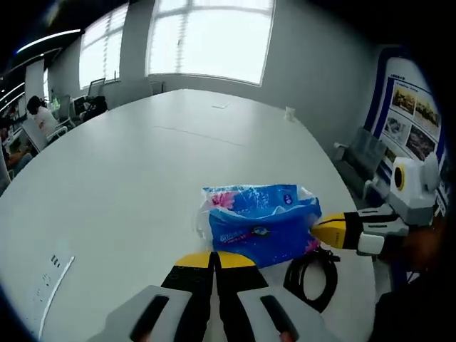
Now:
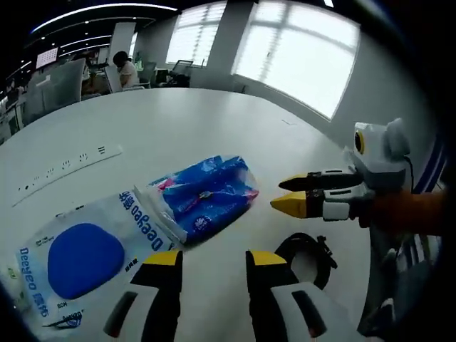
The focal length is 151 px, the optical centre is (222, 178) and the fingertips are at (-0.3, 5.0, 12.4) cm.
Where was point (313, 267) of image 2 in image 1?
[321, 278]
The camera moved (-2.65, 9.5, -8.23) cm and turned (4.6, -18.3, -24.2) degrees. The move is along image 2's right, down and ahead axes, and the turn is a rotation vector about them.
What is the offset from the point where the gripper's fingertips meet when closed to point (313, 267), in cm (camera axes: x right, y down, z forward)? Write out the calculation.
Same point in image 1: (321, 278)
Lens distortion: too large to triangulate
Estimated depth ≈ 15.6 cm
Right of the camera ≈ 12.7 cm
Down from the camera ≈ 12.5 cm
Offset = (right, down, depth) − fingertips = (12.7, 12.5, 15.6) − (-0.3, 5.0, 12.4) = (13.0, 7.5, 3.2) cm
Between the fingers? no
